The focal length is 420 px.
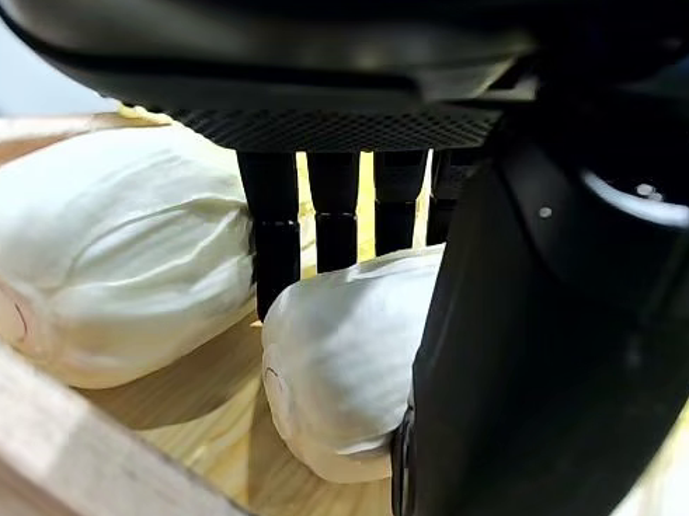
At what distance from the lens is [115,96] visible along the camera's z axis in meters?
0.066

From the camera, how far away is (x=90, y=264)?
99 mm

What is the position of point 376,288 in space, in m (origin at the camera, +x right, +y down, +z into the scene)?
(0.008, 0.007, 0.105)

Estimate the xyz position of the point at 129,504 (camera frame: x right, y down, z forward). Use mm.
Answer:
(-34, 40, 70)

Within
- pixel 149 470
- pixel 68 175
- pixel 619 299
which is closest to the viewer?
pixel 619 299

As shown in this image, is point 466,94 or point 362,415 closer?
point 466,94

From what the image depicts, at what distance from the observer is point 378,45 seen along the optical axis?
5.1cm

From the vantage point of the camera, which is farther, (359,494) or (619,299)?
(359,494)

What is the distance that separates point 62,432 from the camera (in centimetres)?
7.4

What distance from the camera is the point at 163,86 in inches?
2.44

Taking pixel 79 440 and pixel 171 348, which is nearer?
pixel 79 440

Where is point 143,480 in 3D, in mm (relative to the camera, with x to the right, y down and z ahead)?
(-33, 37, 72)

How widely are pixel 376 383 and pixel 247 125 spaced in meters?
0.059

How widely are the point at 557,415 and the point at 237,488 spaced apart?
80mm

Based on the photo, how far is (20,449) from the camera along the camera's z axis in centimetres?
7.1

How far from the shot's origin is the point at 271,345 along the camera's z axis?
10.6 centimetres

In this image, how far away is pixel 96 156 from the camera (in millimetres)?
110

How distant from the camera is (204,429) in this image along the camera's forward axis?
0.111 metres

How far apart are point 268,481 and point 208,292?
50mm

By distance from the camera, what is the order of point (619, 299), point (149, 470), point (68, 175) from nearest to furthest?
point (619, 299), point (149, 470), point (68, 175)

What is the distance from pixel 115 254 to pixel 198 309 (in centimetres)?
2.3

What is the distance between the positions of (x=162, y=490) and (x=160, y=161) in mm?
81
